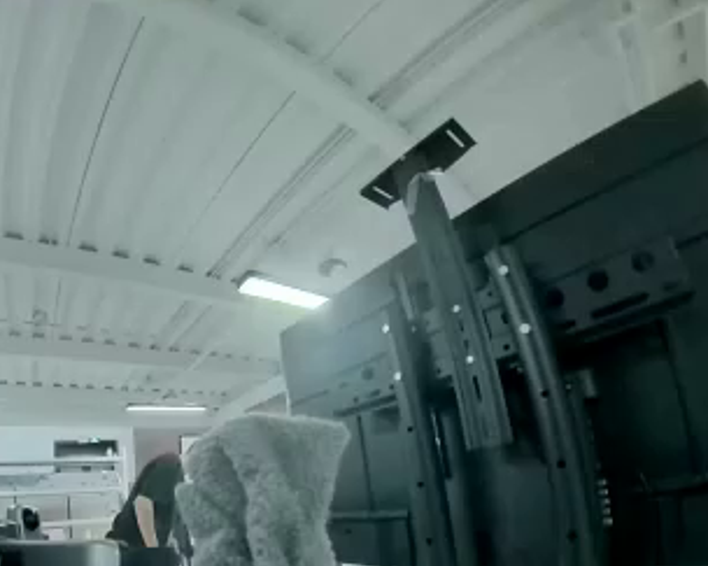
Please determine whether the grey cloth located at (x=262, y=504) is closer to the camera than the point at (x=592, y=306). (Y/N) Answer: Y
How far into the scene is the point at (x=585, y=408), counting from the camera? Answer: The camera is 0.48 meters from the point at (x=585, y=408).
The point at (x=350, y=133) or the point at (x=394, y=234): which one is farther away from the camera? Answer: That would be the point at (x=394, y=234).
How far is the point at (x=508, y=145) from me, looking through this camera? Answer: It's about 2.23 meters away.
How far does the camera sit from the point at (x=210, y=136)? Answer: Somewhere near 1.77 meters.
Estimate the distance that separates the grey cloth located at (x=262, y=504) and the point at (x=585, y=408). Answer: Straight line: 0.56 meters.
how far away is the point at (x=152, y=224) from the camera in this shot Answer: Its depth is about 2.13 meters.
